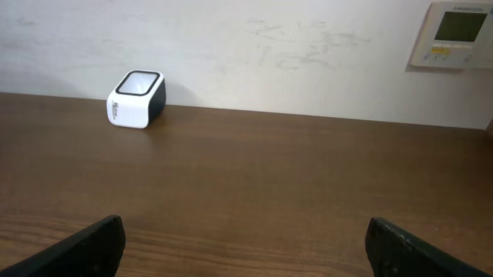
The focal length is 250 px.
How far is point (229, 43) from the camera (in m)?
0.560
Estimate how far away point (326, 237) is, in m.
0.305
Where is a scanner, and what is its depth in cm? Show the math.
Position in the image: (136, 98)
Endpoints: (107, 99), (166, 99)
Size in the image = 166 - 107 = 59 px
Real size ≈ 12.8 cm
Distance = focal length × real size / size in the image = 250 × 12.8 / 59 = 54.2 cm
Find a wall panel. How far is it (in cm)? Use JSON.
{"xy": [458, 33], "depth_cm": 51.3}
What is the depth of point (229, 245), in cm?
28.8
